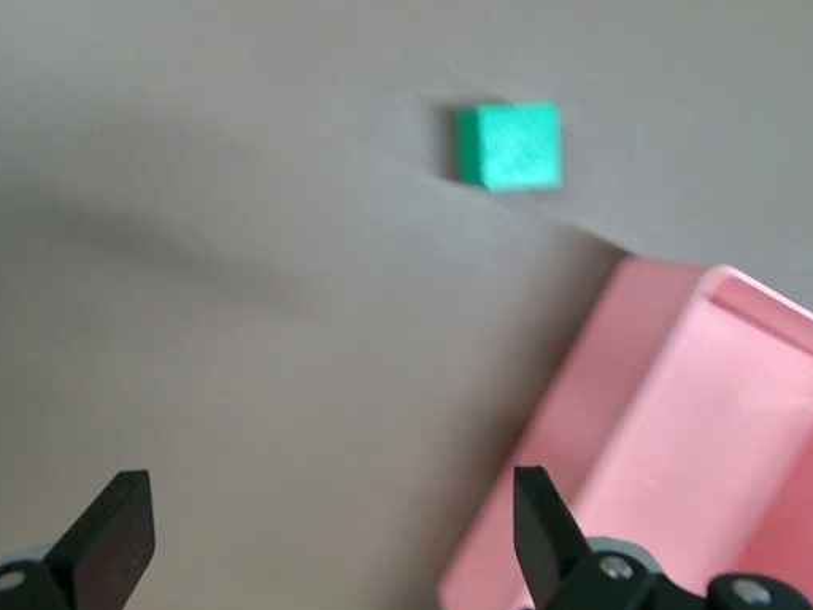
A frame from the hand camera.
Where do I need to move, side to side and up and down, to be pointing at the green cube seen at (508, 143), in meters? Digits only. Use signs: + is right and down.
0.093, -0.101
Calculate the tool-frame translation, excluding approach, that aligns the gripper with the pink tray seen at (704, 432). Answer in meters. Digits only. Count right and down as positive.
0.272, 0.116
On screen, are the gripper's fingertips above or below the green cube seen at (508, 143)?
below
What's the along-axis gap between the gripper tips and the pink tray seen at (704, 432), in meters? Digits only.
0.300
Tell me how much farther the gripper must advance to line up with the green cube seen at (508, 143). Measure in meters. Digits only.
0.214
